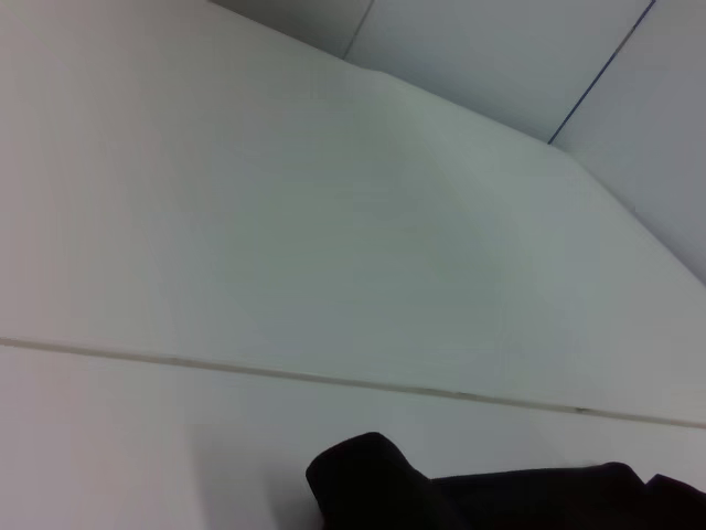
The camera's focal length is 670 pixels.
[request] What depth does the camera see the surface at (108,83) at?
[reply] 19 in
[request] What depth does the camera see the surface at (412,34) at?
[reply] 37 in
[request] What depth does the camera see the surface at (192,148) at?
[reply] 19 in
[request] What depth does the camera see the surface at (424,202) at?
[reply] 24 in
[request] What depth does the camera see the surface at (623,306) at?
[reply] 26 in
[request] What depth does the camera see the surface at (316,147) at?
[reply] 23 in
